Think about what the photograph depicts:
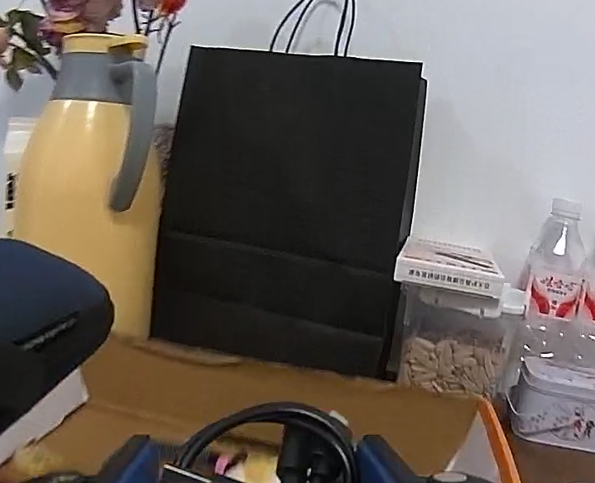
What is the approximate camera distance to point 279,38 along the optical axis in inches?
27.65

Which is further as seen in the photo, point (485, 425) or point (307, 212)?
point (307, 212)

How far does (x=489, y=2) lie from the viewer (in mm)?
636

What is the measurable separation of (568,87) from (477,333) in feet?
0.98

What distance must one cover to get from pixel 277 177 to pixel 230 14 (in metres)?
0.25

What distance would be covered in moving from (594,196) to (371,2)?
0.33 meters

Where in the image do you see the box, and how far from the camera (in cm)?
(501, 452), 33.5 cm

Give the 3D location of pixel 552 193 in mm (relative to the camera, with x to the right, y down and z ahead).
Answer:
(281, -57, 638)

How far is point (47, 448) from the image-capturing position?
391 millimetres

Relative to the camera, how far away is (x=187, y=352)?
45.2 centimetres

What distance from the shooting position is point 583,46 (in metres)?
0.61

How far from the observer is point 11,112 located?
81.7 cm

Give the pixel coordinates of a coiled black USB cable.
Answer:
[315,452]

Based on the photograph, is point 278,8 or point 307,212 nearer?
point 307,212

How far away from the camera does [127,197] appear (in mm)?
500

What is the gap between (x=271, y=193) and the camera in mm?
612

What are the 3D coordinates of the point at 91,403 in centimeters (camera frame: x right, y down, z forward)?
(-16.7, 13.0, 46.7)

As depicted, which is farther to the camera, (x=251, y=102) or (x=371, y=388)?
(x=251, y=102)

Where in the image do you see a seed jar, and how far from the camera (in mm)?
(452, 337), 557 mm

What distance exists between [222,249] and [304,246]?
8.8 cm
